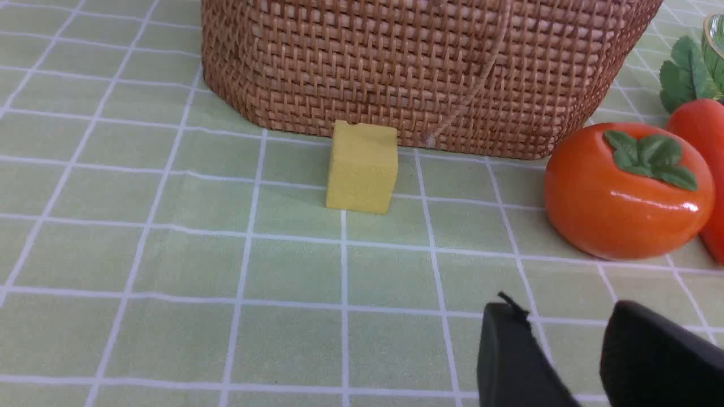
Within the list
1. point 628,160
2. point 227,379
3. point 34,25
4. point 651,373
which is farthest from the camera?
point 34,25

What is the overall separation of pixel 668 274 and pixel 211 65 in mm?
301

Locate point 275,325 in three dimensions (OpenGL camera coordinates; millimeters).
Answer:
(-39, -50, -221)

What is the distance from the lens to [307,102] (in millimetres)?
291

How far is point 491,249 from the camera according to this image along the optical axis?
0.284 metres

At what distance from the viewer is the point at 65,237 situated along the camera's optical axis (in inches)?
9.10

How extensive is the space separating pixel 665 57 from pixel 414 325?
44.3 centimetres

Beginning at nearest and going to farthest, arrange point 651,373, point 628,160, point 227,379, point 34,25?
point 651,373 → point 227,379 → point 628,160 → point 34,25

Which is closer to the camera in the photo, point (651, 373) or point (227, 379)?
point (651, 373)

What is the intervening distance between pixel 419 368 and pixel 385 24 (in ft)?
0.551

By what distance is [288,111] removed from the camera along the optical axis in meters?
0.296

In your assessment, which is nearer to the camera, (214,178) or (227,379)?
(227,379)

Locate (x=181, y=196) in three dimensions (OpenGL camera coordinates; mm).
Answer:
(-95, 7, -263)

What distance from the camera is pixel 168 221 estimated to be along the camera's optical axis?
0.822 ft

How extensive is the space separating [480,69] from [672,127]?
167mm

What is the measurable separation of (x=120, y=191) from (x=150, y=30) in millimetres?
166

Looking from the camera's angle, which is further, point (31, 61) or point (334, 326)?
point (31, 61)

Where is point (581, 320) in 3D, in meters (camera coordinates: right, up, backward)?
(0.109, -0.056, -0.260)

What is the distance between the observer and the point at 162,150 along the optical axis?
0.935 feet

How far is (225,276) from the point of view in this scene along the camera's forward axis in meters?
0.234

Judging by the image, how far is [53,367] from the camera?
7.46 inches

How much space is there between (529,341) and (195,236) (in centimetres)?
18.9

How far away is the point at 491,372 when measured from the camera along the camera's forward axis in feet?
0.319
